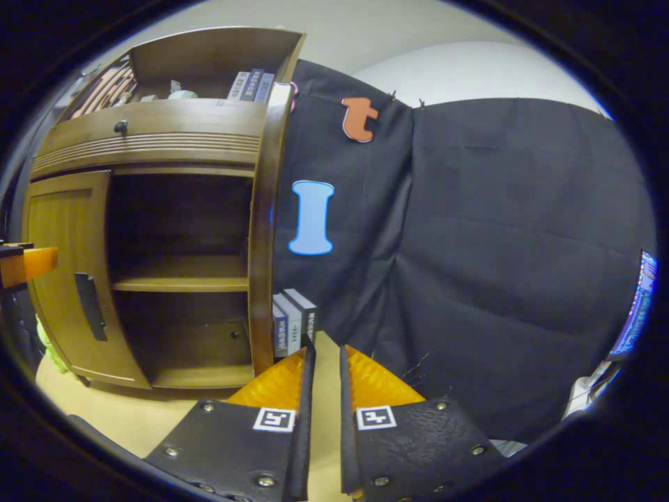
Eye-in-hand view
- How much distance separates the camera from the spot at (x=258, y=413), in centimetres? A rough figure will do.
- About 6 centimetres from the camera.
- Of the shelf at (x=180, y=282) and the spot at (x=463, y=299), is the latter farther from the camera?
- yes
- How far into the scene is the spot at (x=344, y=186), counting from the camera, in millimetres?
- Estimated at 821 millimetres.
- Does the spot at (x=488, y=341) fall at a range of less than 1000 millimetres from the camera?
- yes
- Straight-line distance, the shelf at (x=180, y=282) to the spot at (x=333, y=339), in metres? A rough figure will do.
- ~0.78 metres
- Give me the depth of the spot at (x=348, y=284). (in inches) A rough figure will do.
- 36 inches, roughly.
